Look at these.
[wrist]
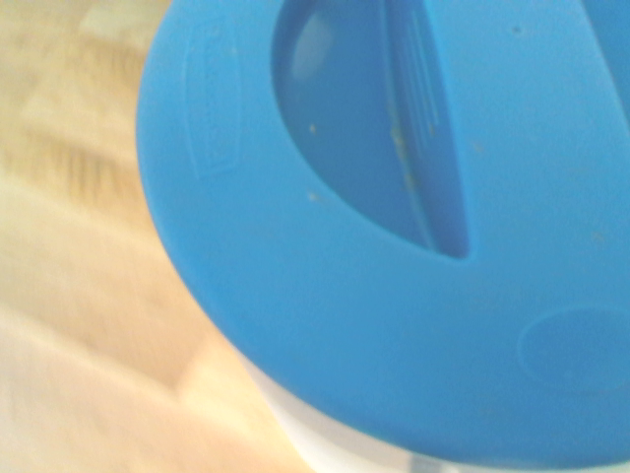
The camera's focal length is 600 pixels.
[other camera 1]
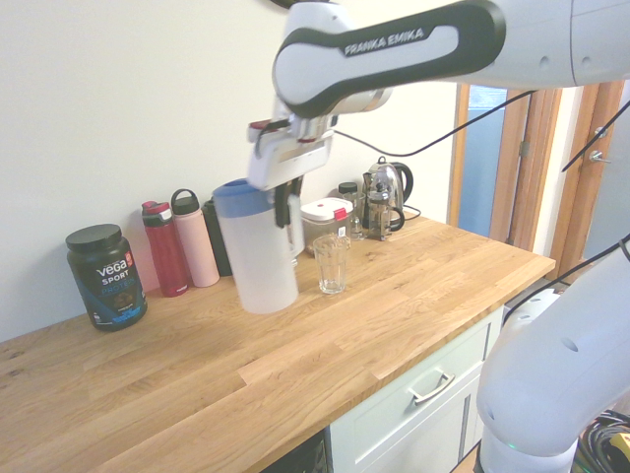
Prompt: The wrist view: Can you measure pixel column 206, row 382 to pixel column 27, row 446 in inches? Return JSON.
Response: {"value_in": 5}

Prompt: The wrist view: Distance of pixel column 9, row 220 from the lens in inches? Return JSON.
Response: {"value_in": 19}

